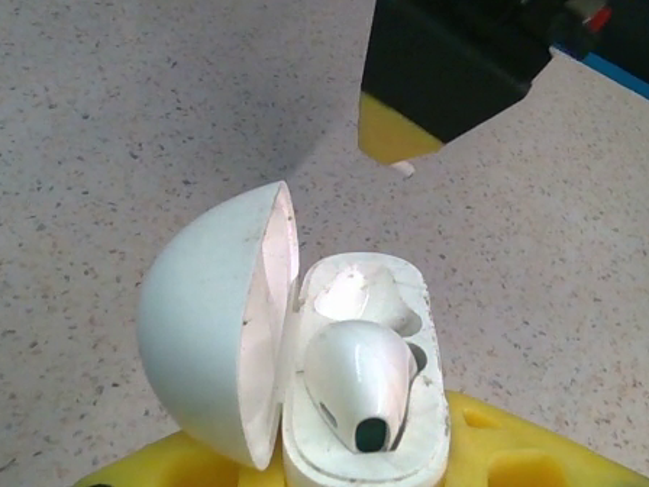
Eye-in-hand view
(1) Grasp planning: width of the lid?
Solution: 1.8 cm.
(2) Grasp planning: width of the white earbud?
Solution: 1.2 cm.
